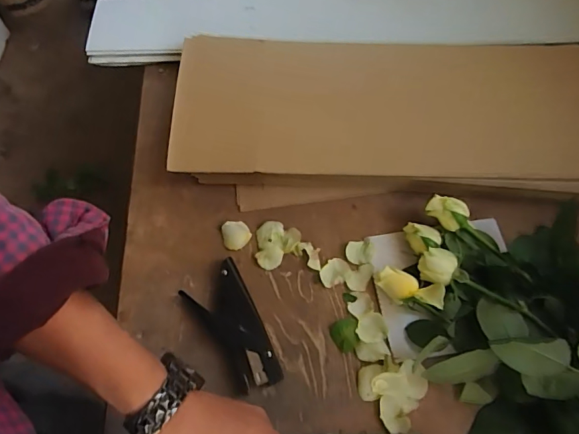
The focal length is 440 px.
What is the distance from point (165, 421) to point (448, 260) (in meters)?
0.347

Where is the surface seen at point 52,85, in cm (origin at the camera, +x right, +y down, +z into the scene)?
(-82.4, -45.7, 152.3)

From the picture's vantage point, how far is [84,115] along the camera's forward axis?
1503 mm

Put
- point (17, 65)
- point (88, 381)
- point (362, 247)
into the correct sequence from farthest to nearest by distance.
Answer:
point (17, 65) → point (362, 247) → point (88, 381)

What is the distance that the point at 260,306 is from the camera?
54.6 centimetres

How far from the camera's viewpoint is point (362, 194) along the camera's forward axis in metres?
0.593

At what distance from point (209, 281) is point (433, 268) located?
27.0 cm

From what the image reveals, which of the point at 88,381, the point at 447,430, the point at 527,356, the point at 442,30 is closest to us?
the point at 88,381

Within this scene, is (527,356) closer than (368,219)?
Yes

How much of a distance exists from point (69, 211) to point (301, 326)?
0.290 meters

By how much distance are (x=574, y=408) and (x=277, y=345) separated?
0.318 m

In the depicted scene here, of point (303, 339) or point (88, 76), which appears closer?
point (303, 339)

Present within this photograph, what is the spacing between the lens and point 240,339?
1.682ft

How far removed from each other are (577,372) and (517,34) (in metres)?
0.558

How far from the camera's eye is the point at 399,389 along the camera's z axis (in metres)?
0.494

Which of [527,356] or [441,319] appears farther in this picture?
[441,319]

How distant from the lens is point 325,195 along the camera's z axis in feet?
1.941

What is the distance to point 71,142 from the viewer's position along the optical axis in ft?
4.883

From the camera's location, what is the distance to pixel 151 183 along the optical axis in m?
0.605

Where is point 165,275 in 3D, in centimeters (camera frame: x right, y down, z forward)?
(-15.4, 7.2, 55.3)

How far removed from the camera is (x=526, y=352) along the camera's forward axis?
17.09 inches

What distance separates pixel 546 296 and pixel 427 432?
7.74 inches

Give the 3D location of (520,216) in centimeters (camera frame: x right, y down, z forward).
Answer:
(30.5, -0.1, 59.0)
